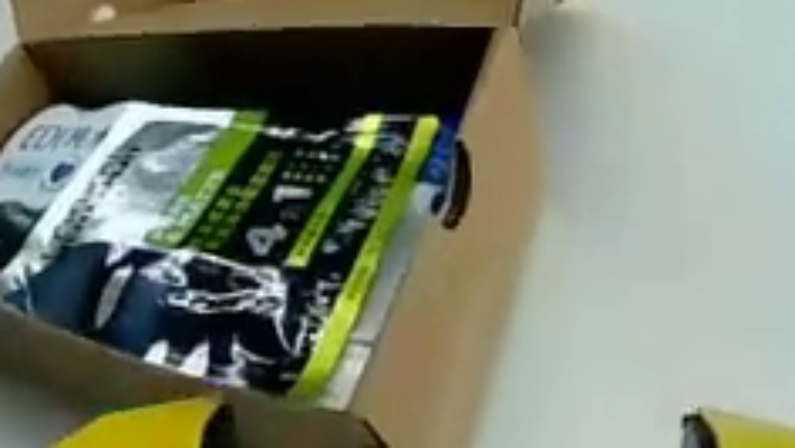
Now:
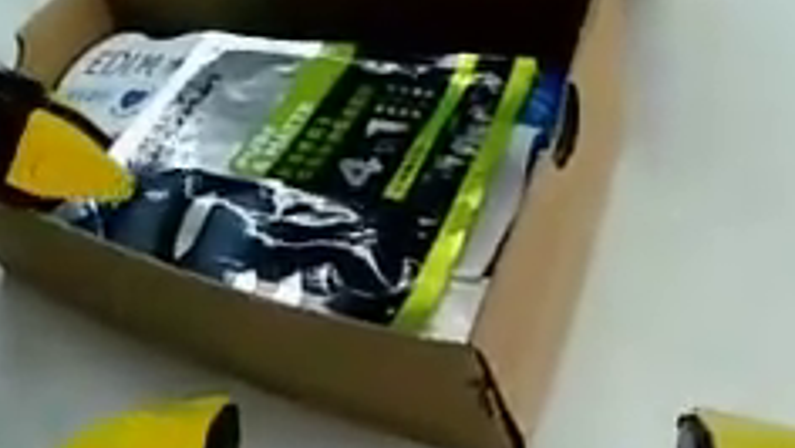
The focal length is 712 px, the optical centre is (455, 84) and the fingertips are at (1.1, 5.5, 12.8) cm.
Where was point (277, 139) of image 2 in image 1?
[190, 210]
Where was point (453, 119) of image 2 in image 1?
[356, 182]
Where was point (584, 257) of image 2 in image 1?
[501, 308]
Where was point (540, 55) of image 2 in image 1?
[442, 112]
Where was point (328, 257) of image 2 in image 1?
[237, 324]
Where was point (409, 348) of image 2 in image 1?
[304, 416]
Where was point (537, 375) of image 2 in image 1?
[453, 428]
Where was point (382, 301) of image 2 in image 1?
[281, 367]
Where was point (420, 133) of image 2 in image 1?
[323, 198]
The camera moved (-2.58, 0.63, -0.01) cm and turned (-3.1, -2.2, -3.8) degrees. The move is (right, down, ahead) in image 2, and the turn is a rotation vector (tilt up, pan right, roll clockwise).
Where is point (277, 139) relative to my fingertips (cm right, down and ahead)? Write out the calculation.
Same point in image 1: (190, 210)
Lens distortion: too large to triangulate
Estimated depth ≈ 25.1 cm
Right of the camera = (x - centre x) · depth / focal length = (277 - 455) · 25.1 / 712 = -6.3 cm
Down from the camera = (y - centre y) · depth / focal length = (139 - 84) · 25.1 / 712 = 1.9 cm
Offset = (right, down, depth) - fingertips = (-6.3, 1.9, 25.1) - (1.1, 5.5, 12.8) = (-7.4, -3.6, 12.3) cm
Between the fingers? no
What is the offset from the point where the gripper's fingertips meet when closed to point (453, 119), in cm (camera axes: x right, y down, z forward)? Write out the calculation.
Same point in image 1: (356, 182)
Lens distortion: small
Without the rotation = (356, 182) rotated by (3.1, 2.2, 3.8) degrees = (379, 137)
Shift in x = 379 - 453 = -74 px
Pixels from centre = 379 - 455 = -76 px
Depth = (focal length · move right - pixels from centre · move ahead) / shift = (712 · (-2.58) - (-76) · (-0.01)) / (-74) = (-1836.96 - 0.76) / (-74) = -1837.72 / (-74) = 24.8 cm
Right of the camera = (x - centre x) · depth / focal length = (453 - 455) · 24.8 / 712 = -0.1 cm
Down from the camera = (y - centre y) · depth / focal length = (119 - 84) · 24.8 / 712 = 1.2 cm
Offset = (right, down, depth) - fingertips = (-0.1, 1.2, 24.8) - (1.1, 5.5, 12.8) = (-1.2, -4.3, 12.0) cm
Between the fingers? no
